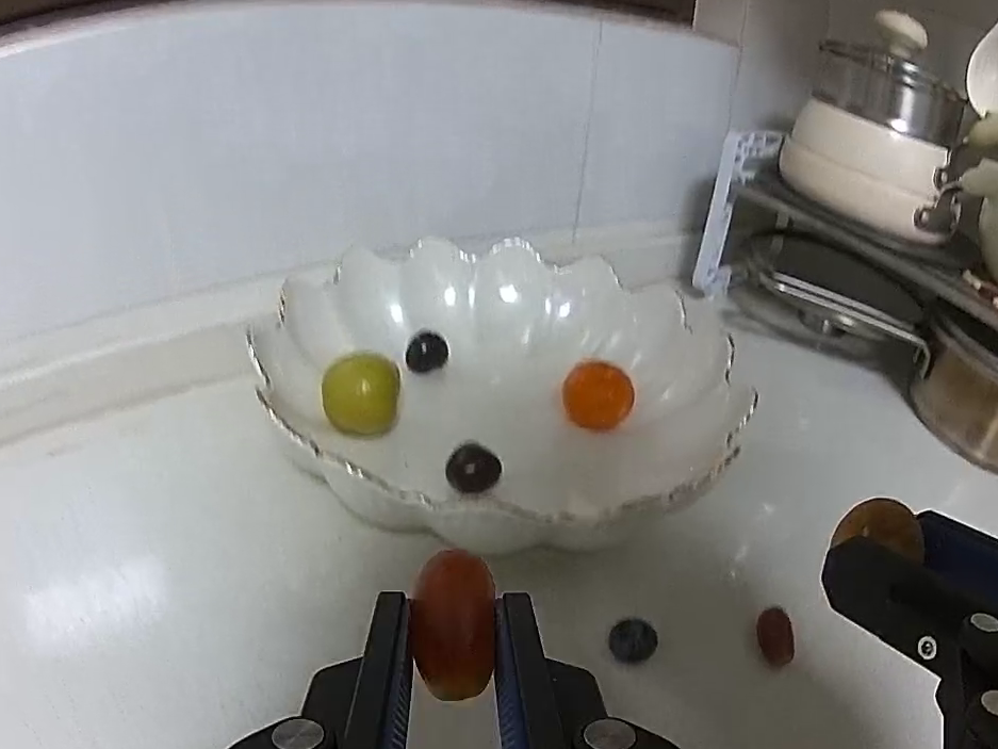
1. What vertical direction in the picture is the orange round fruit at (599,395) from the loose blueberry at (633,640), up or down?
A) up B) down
A
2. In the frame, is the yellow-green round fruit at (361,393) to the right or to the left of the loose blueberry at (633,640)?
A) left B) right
A
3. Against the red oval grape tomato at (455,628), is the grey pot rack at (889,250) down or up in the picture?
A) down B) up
B
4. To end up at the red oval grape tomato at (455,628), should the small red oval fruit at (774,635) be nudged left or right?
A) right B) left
B
